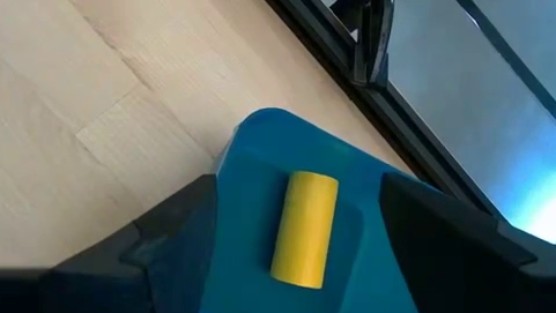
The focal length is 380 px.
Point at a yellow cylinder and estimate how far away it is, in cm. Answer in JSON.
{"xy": [303, 226], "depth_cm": 21.6}
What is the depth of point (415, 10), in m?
1.451
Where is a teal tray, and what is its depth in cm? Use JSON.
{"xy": [260, 155], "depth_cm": 22.9}
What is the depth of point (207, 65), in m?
0.235
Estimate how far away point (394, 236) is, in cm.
9.6
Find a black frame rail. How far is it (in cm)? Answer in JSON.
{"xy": [354, 74], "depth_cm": 24.0}
